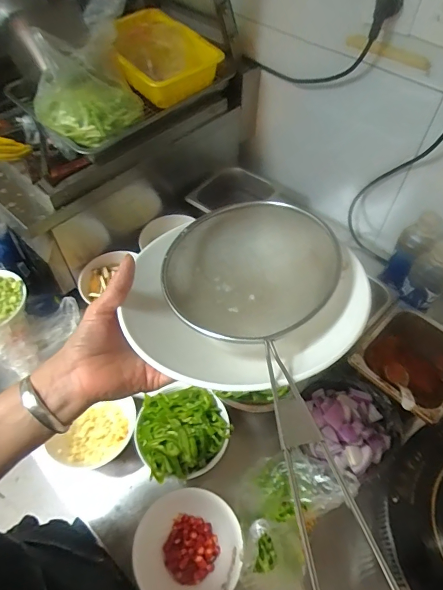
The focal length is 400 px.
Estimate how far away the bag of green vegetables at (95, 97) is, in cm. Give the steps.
Opposite edges: (88, 37), (88, 150)
True span: about 19.5 cm
Span in pixels = 150 - 37 = 113 px
Distance = focal length * true span / span in pixels = 400 * 19.5 / 113 = 69.0 cm
